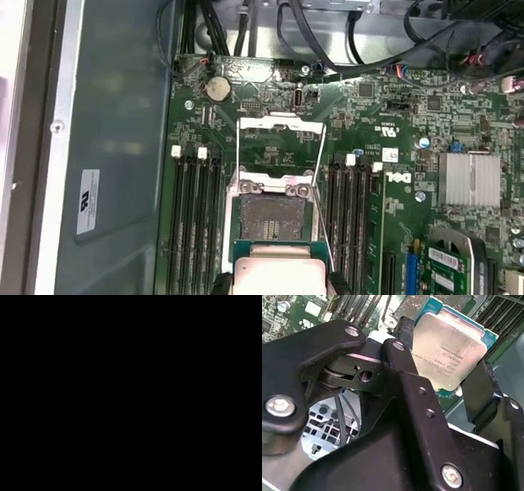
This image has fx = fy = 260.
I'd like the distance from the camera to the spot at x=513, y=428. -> 9.4 cm
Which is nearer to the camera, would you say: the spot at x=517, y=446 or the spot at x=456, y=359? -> The spot at x=517, y=446
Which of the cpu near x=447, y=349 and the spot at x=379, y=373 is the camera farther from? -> The cpu near x=447, y=349
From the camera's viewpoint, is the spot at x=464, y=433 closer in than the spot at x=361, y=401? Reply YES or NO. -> YES
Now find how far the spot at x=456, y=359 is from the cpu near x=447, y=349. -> 0.8 cm
